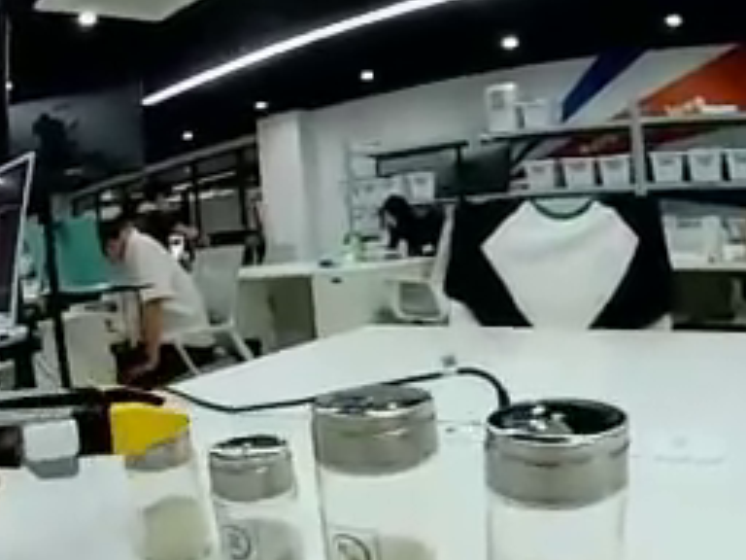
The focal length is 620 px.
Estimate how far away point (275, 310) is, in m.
4.307
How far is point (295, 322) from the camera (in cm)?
419.5
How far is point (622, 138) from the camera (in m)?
4.651
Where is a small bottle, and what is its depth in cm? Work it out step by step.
Position in the image: (252, 468)
Opposite edges: (218, 529), (299, 516)
Size in pixels = sqrt((299 - 218)**2 + (529 - 516)**2) = 82 px
Real size ~ 4.3 cm
Depth = focal length * real size / size in pixels = 620 * 4.3 / 82 = 32.5 cm
